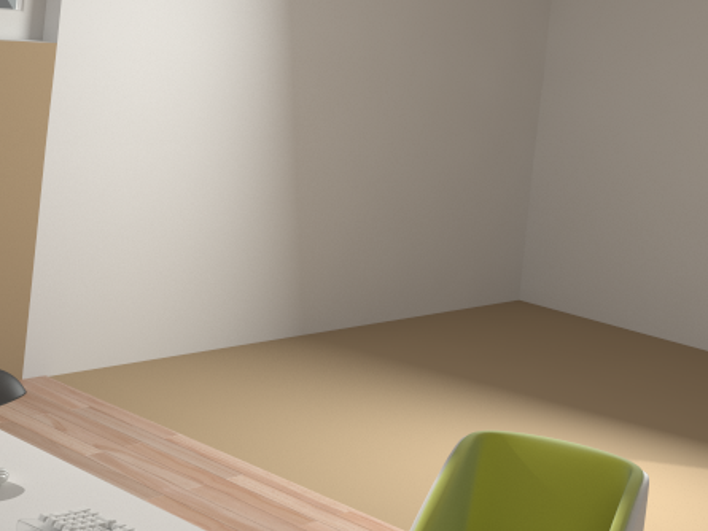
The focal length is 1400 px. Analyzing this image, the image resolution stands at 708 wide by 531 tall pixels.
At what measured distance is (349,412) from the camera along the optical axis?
561 cm

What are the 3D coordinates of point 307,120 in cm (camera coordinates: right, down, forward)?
(-21, -67, 645)

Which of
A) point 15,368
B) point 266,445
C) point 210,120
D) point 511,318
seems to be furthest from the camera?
point 511,318

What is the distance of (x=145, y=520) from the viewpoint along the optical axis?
2.46m

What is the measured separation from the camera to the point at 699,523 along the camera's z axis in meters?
4.79

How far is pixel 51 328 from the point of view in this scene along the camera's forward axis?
5627 mm

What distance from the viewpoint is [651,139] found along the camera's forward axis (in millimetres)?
7357

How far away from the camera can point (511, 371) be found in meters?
6.47

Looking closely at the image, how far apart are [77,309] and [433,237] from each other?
224cm

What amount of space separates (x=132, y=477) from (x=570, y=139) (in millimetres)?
3816

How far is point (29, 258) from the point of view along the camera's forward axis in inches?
215

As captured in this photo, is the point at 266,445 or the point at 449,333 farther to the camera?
the point at 449,333

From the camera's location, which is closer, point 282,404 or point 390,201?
point 282,404

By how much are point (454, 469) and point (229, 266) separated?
3.73 metres

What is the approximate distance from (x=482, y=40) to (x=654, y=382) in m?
1.98

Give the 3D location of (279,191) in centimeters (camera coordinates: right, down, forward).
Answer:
(-34, -34, 641)

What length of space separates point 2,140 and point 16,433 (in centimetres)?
108

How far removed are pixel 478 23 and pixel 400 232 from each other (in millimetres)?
1177

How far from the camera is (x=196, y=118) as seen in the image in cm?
594

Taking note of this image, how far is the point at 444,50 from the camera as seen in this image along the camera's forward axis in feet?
23.2

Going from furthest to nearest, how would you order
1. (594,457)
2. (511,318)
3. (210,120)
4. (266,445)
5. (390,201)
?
(511,318)
(390,201)
(210,120)
(266,445)
(594,457)

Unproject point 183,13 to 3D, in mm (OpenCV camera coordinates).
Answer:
(-710, -1041, 5755)

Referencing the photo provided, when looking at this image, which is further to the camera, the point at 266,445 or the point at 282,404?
the point at 282,404
